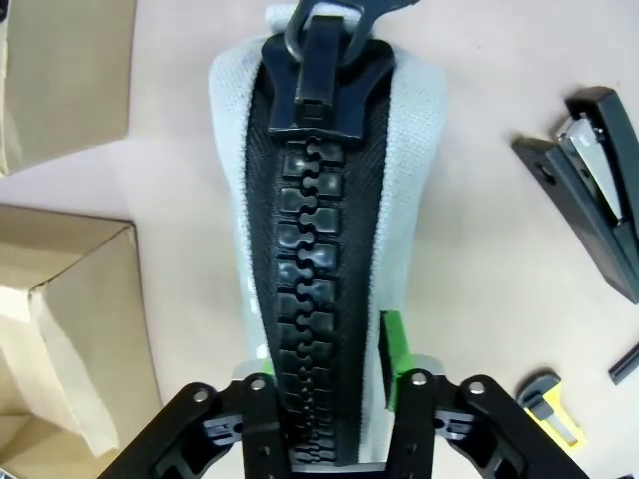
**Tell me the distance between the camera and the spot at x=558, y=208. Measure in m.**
0.160 meters

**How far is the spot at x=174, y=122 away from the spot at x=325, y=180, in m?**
0.107 meters

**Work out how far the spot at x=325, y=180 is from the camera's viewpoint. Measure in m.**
0.092 meters

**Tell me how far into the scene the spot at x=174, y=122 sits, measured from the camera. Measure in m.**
0.159 meters

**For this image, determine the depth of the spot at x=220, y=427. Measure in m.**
0.093 meters

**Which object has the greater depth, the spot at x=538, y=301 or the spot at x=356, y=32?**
the spot at x=538, y=301

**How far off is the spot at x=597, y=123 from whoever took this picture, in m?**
0.124 meters

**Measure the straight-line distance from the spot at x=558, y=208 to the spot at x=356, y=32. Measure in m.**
0.137 meters

